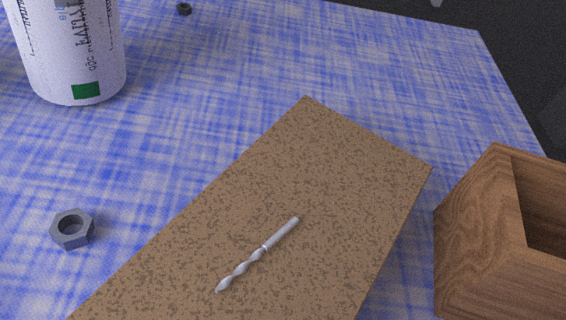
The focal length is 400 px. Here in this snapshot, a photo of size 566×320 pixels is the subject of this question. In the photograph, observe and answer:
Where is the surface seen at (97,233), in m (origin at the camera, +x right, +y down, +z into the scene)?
(-0.105, 0.041, 0.224)

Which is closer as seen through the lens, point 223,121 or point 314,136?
point 314,136

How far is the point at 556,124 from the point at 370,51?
5.301 ft

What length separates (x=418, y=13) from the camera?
87.16 inches

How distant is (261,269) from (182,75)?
0.646ft

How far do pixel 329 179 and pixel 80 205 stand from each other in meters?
0.147

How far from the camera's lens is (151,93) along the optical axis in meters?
0.305

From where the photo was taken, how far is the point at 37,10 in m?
0.220

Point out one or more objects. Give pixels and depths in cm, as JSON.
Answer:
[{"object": "nut", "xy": [67, 221], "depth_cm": 22.0}, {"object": "bin", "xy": [499, 258], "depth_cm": 18.9}, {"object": "box", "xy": [244, 210], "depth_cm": 20.7}, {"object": "can", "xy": [65, 29], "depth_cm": 23.1}]

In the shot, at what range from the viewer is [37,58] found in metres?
0.245

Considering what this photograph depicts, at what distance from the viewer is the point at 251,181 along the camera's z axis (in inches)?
8.68

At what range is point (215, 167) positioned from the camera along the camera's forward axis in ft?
0.890

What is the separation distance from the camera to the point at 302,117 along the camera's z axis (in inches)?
10.34

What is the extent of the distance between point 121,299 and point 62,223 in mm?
77

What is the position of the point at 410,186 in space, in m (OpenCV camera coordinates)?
(0.076, 0.016, 0.242)

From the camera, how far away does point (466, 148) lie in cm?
33.6
